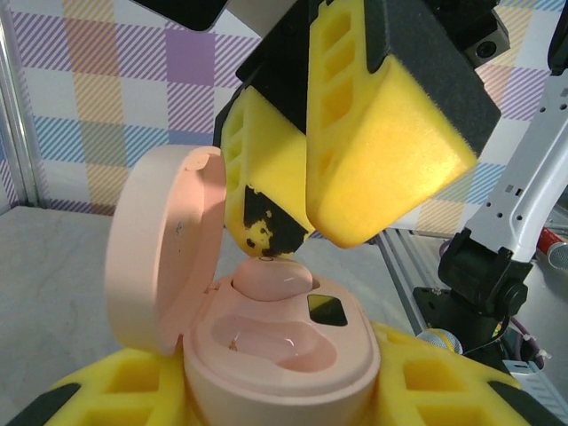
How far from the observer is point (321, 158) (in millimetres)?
78

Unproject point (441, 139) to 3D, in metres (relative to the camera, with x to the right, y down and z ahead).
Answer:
(0.034, -0.016, 0.074)

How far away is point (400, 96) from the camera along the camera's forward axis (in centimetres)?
6.9

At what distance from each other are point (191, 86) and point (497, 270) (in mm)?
566

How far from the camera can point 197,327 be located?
6.8 cm

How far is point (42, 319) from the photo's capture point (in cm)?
42.5

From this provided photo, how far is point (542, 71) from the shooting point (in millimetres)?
615

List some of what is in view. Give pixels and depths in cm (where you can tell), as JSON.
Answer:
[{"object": "pink earbud", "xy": [271, 280], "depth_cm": 8.5}, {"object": "lid", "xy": [156, 249]}, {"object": "case", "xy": [266, 373], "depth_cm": 5.5}]

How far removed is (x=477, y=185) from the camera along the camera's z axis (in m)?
0.705

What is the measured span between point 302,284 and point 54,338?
1.408ft

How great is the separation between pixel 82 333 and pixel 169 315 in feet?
1.387

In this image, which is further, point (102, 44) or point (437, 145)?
point (102, 44)

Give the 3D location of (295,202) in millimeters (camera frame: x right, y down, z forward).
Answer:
(6, -4, 113)

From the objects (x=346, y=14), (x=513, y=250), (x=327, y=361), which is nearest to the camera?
(x=327, y=361)

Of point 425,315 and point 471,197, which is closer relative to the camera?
point 425,315

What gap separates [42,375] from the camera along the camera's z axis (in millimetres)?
357

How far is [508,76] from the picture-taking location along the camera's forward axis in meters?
0.620

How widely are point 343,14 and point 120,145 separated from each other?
27.59 inches
